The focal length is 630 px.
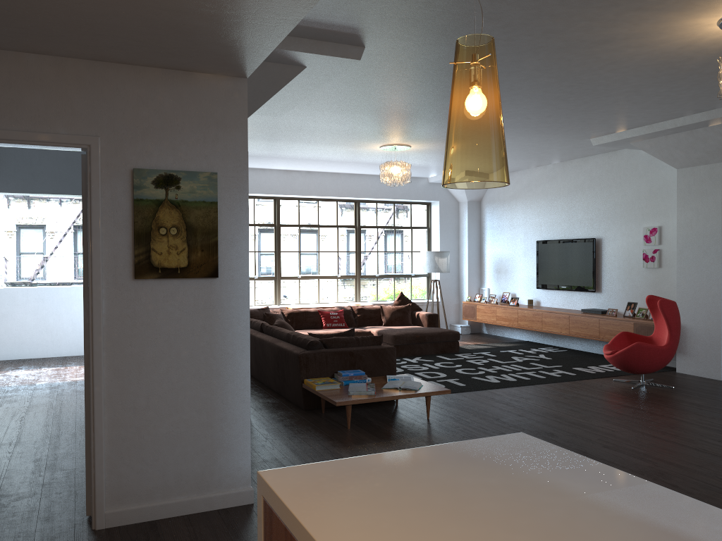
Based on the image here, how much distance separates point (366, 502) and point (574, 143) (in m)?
7.86

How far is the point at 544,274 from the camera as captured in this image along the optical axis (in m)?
10.4

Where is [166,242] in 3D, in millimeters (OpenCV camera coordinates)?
(-1075, -154, 3448)

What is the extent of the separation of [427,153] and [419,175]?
2319 millimetres

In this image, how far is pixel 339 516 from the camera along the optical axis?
1.40 metres

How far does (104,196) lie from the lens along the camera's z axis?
3.35m

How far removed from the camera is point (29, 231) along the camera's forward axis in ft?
76.8

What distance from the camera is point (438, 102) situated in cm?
620

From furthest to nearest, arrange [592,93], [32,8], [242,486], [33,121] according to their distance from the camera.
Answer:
[592,93] > [242,486] > [33,121] > [32,8]

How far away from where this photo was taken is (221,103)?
11.8 ft

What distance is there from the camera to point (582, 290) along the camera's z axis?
9.59 metres

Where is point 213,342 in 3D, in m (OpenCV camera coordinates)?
(-0.85, 0.42, 3.60)

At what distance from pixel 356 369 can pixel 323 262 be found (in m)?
5.50

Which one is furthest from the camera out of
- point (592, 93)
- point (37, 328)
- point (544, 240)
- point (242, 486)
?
point (544, 240)

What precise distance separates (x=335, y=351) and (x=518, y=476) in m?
4.47

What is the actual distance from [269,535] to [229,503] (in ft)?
7.20

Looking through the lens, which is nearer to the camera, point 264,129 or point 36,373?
point 264,129

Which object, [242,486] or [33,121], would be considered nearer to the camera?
[33,121]

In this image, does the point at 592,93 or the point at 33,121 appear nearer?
the point at 33,121

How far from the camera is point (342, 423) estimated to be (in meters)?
5.49

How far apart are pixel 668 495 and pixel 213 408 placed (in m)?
2.63

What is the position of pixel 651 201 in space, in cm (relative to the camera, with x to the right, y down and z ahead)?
(395, -95, 851)

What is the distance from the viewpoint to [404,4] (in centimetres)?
381
